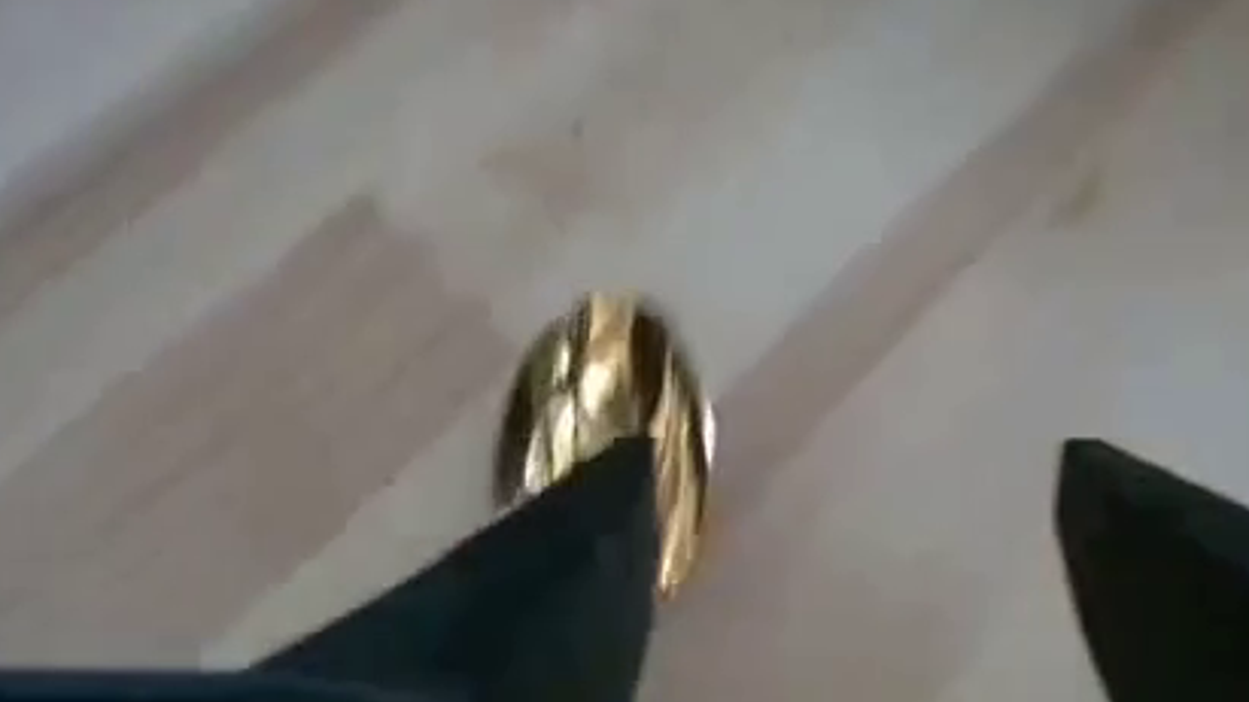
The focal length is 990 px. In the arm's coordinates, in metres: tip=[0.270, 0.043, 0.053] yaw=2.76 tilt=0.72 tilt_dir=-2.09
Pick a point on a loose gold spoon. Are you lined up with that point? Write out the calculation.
Loose gold spoon: at (609, 393)
Going straight down, the gripper lands at: (754, 560)
Gap right in the picture ≈ -0.027 m
Gap up in the picture ≈ 0.027 m
Picture right, in the arm's axes = (cos(yaw), sin(yaw)) = (cos(2.76), sin(2.76)) = (-0.928, 0.372)
Picture up, in the arm's axes = (-sin(yaw), cos(yaw)) = (-0.372, -0.928)
Move = gap right × picture right + gap up × picture up = -0.027 × (-0.928, 0.372) + 0.027 × (-0.372, -0.928) = (0.015, -0.035) m
Goal = tip + move = (0.270, 0.043) + (0.015, -0.035) = (0.285, 0.008) m
Distance to move = √(0.015² + (-0.035)²) = 0.038 m
Lined up (within 0.02 m)? 0.038 ≥ 0.02, so no
